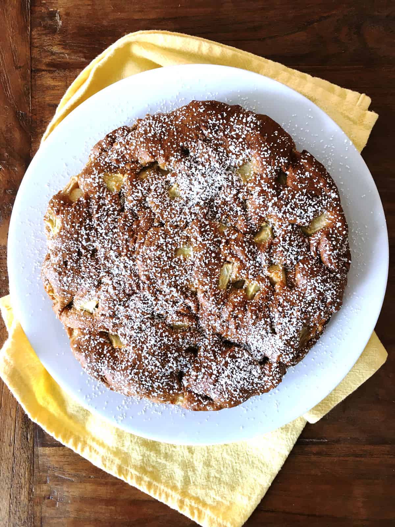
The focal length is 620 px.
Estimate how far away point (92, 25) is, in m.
0.55
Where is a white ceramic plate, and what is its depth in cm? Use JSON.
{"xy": [305, 136], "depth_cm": 49.6}
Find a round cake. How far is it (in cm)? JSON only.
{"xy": [196, 257], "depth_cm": 45.1}
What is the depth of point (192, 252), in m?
0.45
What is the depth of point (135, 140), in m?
0.46
